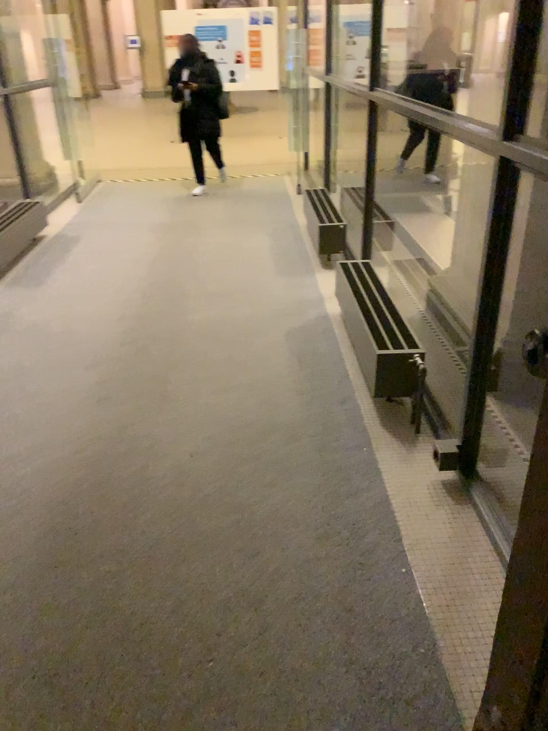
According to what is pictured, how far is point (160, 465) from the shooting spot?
7.57 ft

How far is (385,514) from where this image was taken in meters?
2.03

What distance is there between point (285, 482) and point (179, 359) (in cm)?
113

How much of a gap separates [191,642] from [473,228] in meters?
2.14

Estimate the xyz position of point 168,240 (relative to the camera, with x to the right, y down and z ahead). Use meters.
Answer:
(-0.85, -0.96, 4.93)

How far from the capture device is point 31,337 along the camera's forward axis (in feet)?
11.2

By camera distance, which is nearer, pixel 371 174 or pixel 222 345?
pixel 222 345

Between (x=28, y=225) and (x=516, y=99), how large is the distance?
422 centimetres

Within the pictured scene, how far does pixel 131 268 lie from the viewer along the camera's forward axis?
4.36 m

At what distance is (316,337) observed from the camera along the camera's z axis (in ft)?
10.7

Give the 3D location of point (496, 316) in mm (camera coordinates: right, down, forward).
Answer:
(696, -126, 1886)

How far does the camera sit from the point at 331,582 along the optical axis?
5.83ft

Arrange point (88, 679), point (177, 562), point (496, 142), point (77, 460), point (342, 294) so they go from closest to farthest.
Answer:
point (88, 679)
point (496, 142)
point (177, 562)
point (77, 460)
point (342, 294)

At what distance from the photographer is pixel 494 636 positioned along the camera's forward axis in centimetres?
112

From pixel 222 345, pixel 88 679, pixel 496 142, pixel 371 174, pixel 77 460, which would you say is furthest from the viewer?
pixel 371 174

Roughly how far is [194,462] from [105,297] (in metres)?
1.93

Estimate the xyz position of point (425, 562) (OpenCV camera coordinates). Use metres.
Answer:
(0.46, 0.62, 1.84)

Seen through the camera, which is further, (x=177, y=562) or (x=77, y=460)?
(x=77, y=460)

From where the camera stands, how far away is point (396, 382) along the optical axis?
2492 mm

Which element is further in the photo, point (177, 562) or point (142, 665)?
point (177, 562)

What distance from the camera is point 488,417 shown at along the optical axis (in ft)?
7.57

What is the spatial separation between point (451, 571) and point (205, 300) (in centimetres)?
242

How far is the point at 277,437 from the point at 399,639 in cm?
100
